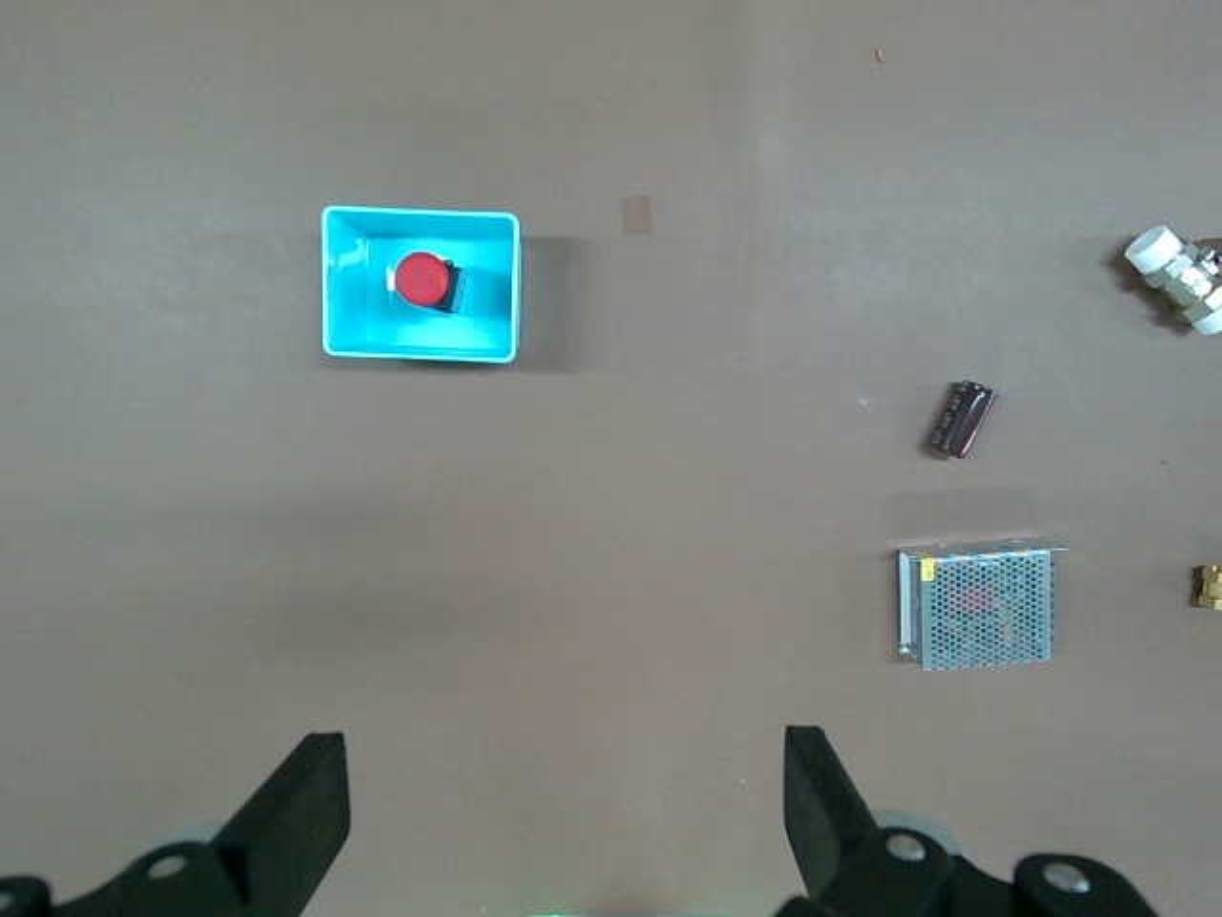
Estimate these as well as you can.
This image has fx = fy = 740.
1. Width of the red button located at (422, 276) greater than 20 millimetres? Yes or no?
yes
